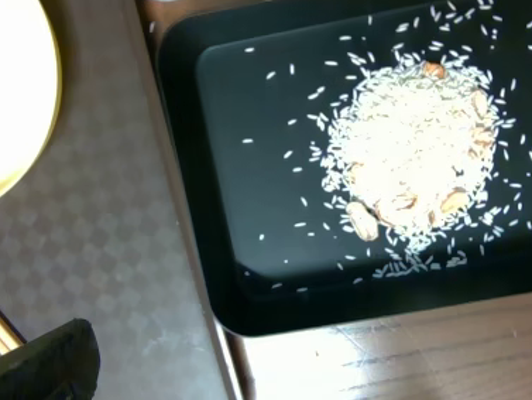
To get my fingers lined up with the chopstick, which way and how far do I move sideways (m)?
0.22 m left to line up with the chopstick.
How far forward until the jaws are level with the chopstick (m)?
About 0.17 m along the axis.
